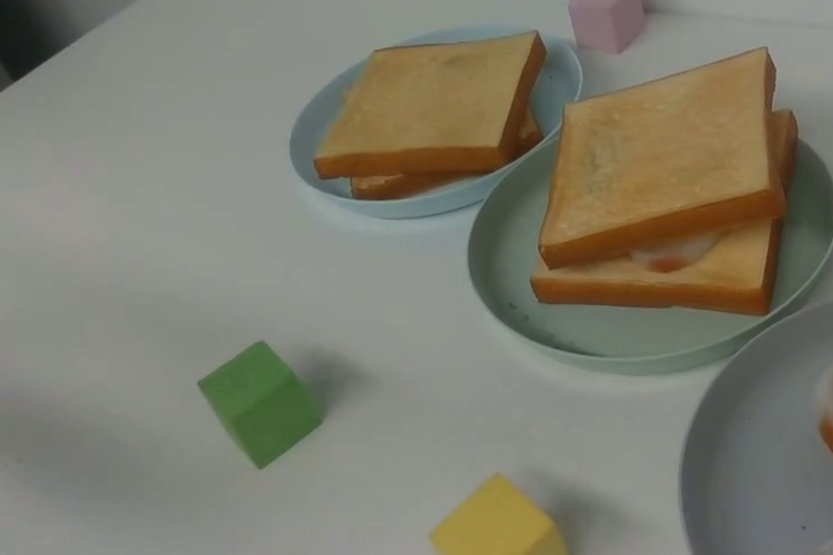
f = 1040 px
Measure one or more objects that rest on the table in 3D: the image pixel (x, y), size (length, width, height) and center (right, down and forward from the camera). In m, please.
green cube: [262, 403]; [0.036, 0.034, 0.035]; [-0.068, 0.058, 0.505] m

